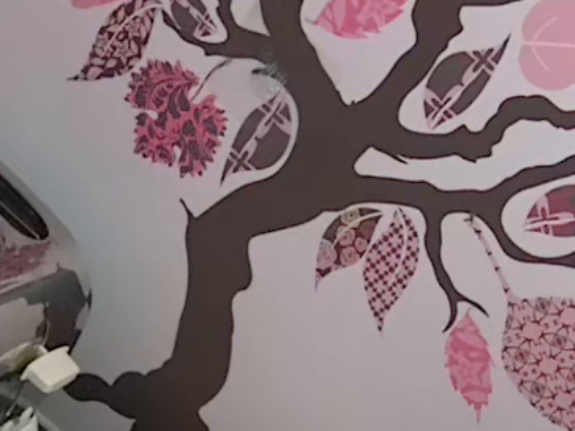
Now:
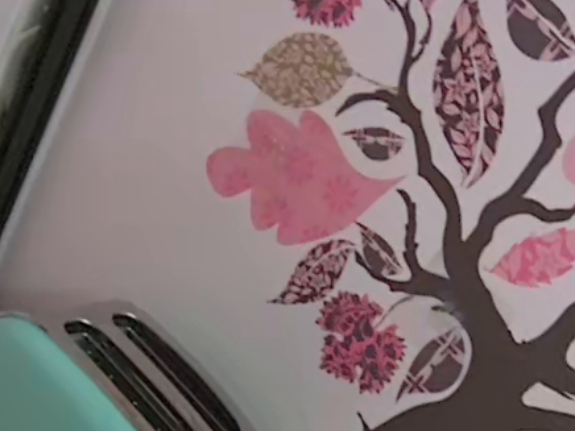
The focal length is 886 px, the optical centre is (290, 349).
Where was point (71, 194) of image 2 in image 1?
out of view
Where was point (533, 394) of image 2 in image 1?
[366, 161]
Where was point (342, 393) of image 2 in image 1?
[161, 179]
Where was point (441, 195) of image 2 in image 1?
out of view
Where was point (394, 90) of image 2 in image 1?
out of view
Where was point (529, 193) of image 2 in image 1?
out of view
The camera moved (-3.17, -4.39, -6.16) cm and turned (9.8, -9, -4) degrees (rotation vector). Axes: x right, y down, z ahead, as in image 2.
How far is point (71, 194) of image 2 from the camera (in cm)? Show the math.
Same point in image 1: out of view, so can't triangulate
Depth by eye ≈ 90.6 cm
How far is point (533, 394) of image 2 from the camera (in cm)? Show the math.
Same point in image 1: (366, 161)
Lens distortion: small, but non-square pixels can throw off triangulation
Depth by eye ≈ 71.1 cm
